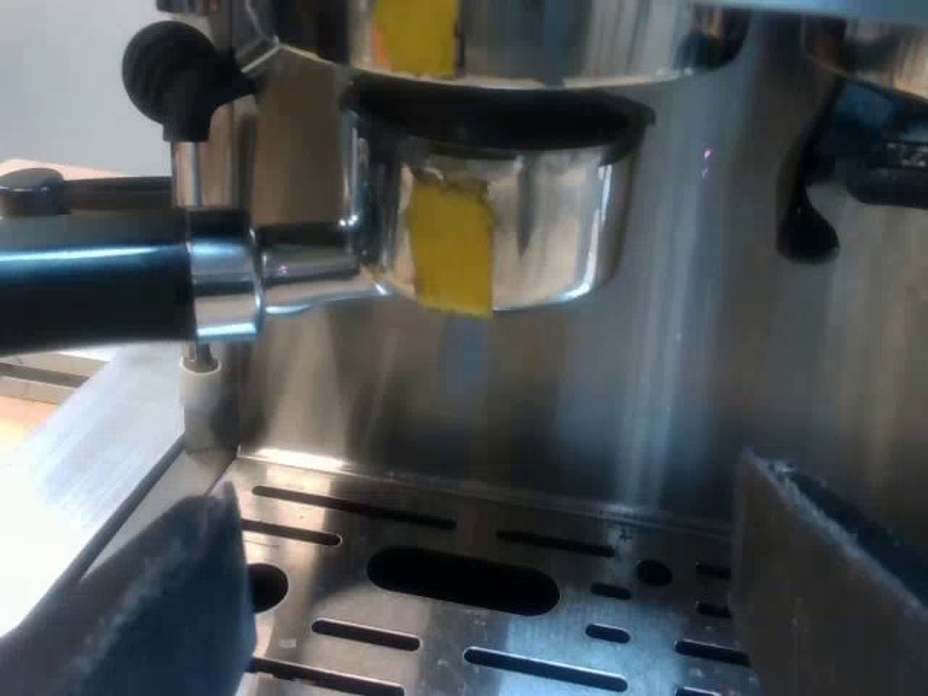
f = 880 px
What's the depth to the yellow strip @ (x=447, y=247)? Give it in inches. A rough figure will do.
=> 6 in
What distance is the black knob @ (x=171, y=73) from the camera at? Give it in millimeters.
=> 232 mm
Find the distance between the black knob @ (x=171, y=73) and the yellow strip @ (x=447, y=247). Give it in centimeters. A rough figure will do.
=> 11 cm
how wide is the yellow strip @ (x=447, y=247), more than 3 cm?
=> nope
